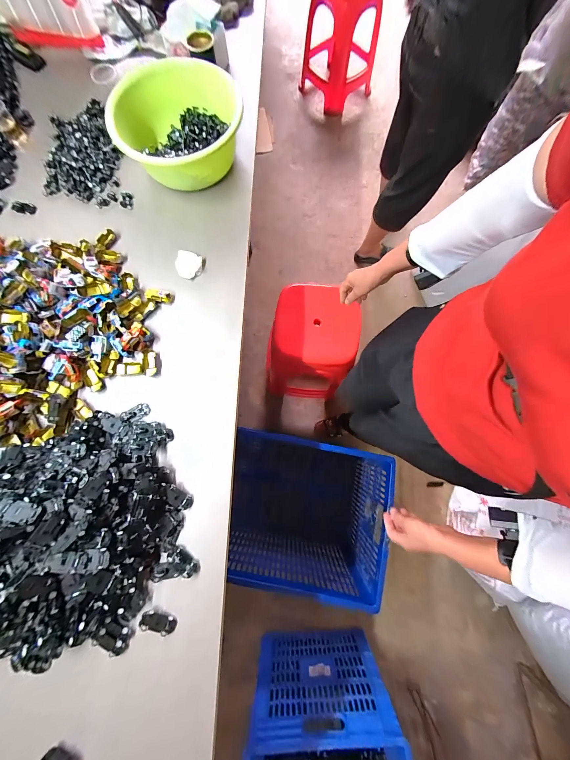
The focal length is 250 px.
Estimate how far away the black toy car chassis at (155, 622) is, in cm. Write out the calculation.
Opposite edges: (140, 617), (176, 627)
Real size ~ 7.1 cm
Size in pixels = sqrt((176 - 140)**2 + (627 - 617)**2) = 37 px
Depth = focal length * real size / size in pixels = 250 * 7.1 / 37 = 48.0 cm
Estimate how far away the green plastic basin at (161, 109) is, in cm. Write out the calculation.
Opposite edges: (104, 118), (242, 118)
Real size ~ 35.3 cm
Size in pixels = 242 - 104 = 138 px
Depth = focal length * real size / size in pixels = 250 * 35.3 / 138 = 63.9 cm
